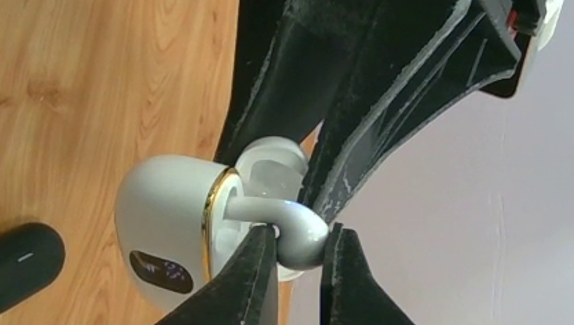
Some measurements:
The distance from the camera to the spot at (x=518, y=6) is 8.0 inches.
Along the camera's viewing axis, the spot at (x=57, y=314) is 15.0 inches out.
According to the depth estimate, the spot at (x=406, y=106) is 6.8 inches from the camera.
